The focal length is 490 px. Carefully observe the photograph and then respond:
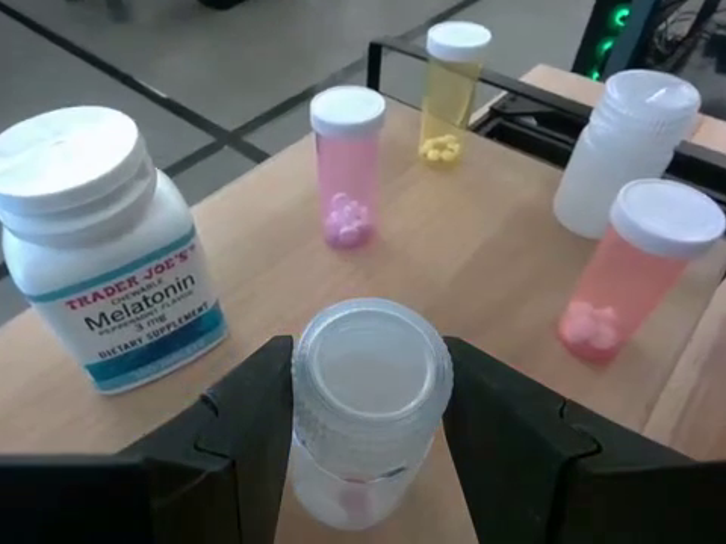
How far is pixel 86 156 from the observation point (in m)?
0.114

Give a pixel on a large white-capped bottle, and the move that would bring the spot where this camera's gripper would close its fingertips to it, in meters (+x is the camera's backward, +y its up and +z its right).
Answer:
[100, 250], offset (-0.011, 0.026, -0.070)

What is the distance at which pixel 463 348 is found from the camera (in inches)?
3.89

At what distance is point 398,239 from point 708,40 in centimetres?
253.5

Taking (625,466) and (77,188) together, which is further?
(77,188)

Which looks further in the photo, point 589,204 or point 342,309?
point 589,204

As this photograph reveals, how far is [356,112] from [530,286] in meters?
0.094

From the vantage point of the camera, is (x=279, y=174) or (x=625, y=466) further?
(x=279, y=174)

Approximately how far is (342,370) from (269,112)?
2.172 metres

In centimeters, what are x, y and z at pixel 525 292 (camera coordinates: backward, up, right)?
(-19.3, -0.8, 6.2)

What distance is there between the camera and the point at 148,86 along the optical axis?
7.402 ft

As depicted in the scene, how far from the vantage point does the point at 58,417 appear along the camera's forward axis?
155mm

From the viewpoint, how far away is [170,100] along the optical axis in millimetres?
2174

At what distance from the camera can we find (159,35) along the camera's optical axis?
263.6 cm

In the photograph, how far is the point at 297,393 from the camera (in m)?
0.096

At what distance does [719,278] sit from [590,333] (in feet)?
0.244

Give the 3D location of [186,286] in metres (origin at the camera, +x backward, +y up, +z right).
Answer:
(-0.145, -0.004, -0.054)

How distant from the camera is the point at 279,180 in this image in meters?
0.242

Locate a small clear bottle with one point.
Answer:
[372,393]
